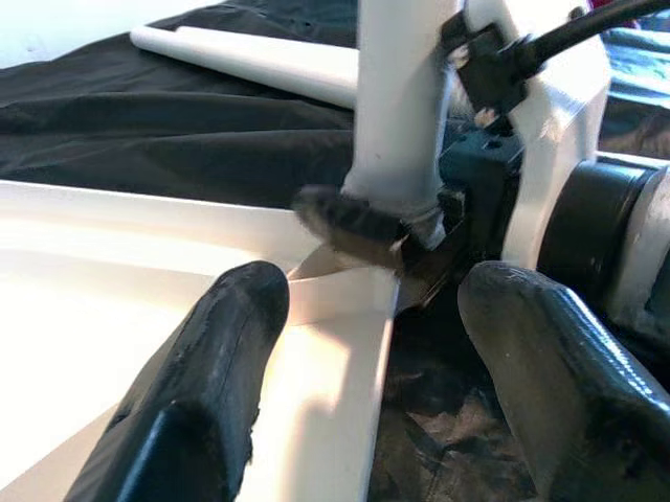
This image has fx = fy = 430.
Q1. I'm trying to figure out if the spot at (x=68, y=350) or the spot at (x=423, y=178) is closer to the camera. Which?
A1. spot at (x=423, y=178)

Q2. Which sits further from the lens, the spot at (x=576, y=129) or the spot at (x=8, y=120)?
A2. spot at (x=8, y=120)

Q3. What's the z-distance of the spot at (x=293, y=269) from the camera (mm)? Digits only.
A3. 186

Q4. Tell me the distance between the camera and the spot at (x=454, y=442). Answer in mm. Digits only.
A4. 154

